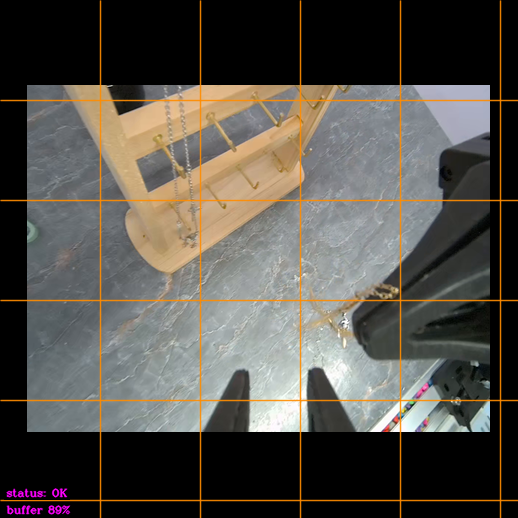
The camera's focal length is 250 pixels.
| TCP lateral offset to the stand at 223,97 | 34 mm left |
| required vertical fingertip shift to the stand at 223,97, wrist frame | 94 mm up |
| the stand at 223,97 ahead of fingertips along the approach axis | 134 mm |
